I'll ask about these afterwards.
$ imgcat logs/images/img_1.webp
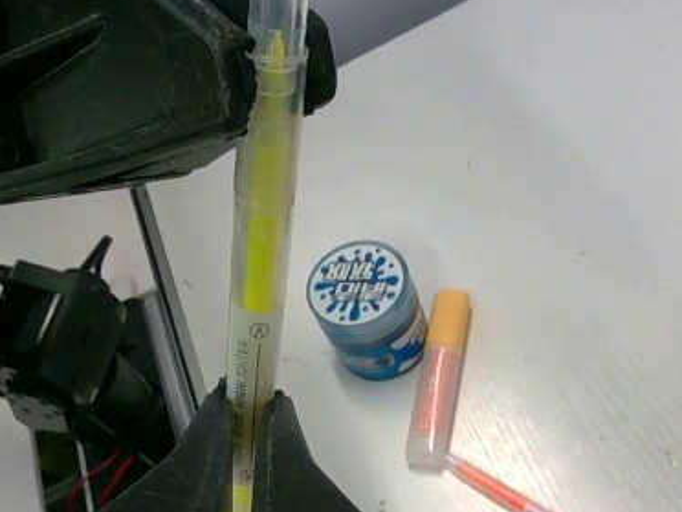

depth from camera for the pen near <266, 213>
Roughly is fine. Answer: 115 millimeters.
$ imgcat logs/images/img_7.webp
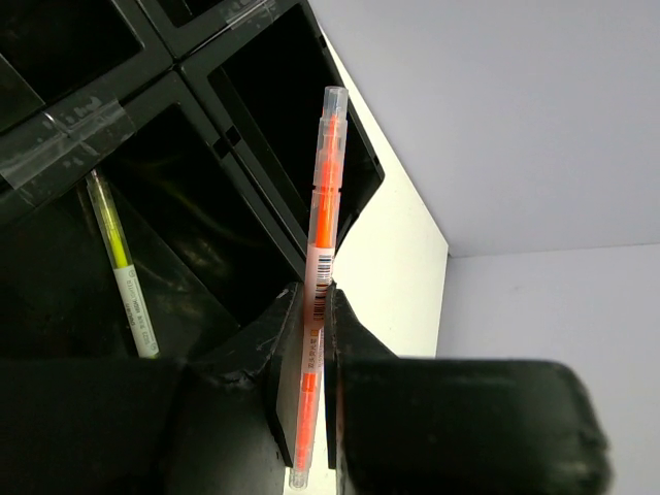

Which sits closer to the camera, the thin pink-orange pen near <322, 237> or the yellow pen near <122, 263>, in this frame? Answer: The thin pink-orange pen is closer.
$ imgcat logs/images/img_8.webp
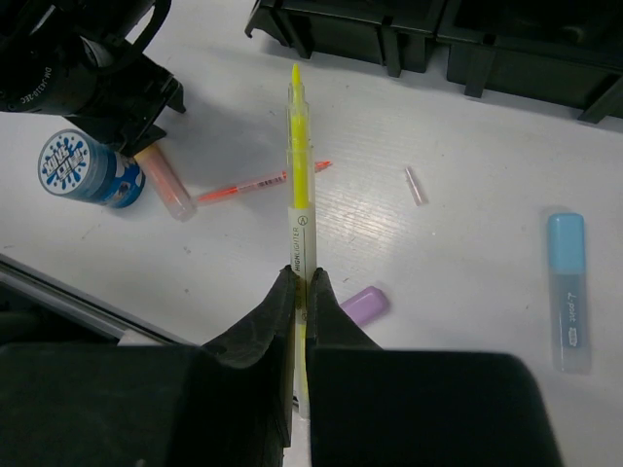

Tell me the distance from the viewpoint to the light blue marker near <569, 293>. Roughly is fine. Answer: Depth: 277 millimeters.
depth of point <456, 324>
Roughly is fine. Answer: It's 308 millimeters away.
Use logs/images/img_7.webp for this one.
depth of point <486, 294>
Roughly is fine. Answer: Around 647 millimeters.
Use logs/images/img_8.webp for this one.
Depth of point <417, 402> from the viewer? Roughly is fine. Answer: It's about 31 millimeters away.
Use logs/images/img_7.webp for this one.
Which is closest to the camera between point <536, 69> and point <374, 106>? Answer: point <536, 69>
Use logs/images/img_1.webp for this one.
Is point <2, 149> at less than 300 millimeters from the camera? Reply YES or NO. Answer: YES
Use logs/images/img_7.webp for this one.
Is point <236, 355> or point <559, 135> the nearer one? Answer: Point <236, 355> sits closer.
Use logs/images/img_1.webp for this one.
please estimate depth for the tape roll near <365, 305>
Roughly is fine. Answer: I'd say 425 millimeters.
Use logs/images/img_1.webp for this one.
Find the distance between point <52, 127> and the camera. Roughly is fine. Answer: 143 millimeters from the camera.
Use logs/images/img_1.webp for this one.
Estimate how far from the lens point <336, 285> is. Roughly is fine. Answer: Looks like 439 millimeters.
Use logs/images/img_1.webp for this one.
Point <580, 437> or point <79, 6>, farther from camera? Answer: It's point <580, 437>.
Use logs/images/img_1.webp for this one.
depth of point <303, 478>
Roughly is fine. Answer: Maybe 95 millimeters.
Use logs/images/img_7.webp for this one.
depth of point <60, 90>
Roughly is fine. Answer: Around 178 millimeters.
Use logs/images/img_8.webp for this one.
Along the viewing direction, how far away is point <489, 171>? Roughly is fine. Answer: 314 millimeters, roughly.
